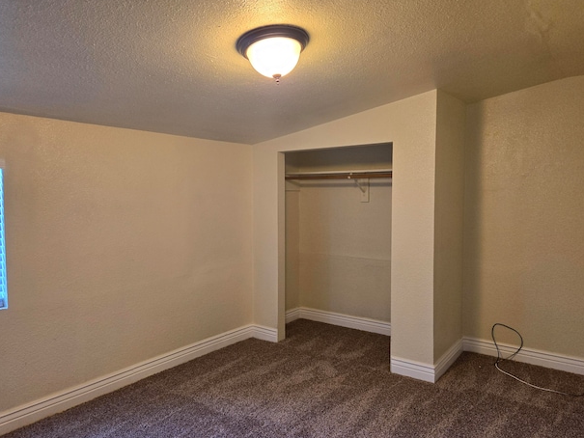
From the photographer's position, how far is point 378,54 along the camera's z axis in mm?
2110

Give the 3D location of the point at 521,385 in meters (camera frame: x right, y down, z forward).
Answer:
(1.59, 1.15, 2.82)

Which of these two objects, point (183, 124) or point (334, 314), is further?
point (334, 314)

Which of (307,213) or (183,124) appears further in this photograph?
(307,213)

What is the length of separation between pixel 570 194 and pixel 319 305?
248 centimetres

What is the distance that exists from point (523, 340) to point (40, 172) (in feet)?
11.8

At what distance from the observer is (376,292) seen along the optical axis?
3.97 metres

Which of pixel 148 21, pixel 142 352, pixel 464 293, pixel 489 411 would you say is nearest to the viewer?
pixel 148 21

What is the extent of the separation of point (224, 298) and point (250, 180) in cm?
108

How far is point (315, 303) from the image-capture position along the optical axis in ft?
14.4

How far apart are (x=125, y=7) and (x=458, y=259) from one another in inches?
115

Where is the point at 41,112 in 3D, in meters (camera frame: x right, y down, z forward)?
(-1.39, -0.59, 2.30)

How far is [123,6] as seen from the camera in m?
1.46

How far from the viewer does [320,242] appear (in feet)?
14.2

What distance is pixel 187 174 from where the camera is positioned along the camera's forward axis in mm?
3223

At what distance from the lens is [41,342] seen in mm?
2404

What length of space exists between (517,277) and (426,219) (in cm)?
103

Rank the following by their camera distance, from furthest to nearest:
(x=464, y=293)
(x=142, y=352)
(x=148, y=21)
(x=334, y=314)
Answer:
(x=334, y=314) → (x=464, y=293) → (x=142, y=352) → (x=148, y=21)

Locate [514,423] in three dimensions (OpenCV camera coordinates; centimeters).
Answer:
(128, 117, 234)

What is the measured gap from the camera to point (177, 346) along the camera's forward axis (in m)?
3.18

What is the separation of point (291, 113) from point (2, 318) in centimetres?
215

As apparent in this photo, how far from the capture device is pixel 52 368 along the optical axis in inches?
96.6
